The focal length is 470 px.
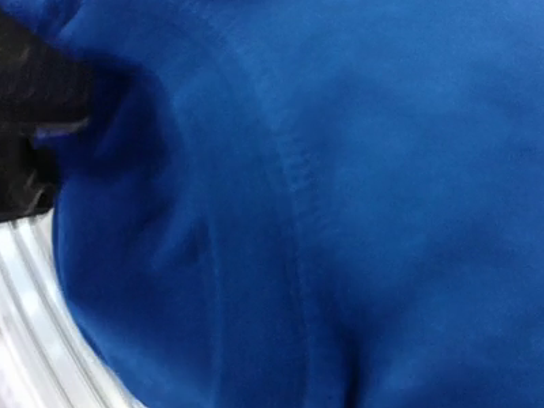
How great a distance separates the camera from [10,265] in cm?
18.9

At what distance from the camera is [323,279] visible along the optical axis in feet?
0.292

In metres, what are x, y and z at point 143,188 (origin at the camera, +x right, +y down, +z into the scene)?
(-0.030, -0.004, 0.108)

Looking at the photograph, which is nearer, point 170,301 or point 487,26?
point 487,26

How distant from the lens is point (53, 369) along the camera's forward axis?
0.575 feet

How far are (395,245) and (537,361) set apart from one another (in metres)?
0.032

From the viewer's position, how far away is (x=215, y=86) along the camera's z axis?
9.7cm

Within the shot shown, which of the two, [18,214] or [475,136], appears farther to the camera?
[18,214]

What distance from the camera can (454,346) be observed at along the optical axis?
0.240 feet

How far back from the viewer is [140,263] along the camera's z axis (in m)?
0.106

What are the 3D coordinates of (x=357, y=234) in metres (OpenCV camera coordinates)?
(0.016, 0.006, 0.085)

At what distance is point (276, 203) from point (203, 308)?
2.8cm

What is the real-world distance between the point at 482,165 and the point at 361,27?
0.033m

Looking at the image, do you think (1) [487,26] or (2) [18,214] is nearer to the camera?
(1) [487,26]

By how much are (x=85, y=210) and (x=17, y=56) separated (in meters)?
0.043

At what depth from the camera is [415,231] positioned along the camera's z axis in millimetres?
78

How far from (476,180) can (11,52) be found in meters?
0.088

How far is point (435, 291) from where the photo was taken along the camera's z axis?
0.076 metres

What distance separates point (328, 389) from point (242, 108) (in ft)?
0.192

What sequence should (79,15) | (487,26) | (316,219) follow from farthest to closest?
(79,15), (316,219), (487,26)

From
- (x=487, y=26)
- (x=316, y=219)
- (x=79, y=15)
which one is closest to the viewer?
(x=487, y=26)

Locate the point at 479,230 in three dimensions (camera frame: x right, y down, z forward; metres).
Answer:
(0.034, 0.004, 0.071)

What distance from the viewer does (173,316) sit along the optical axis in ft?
0.332
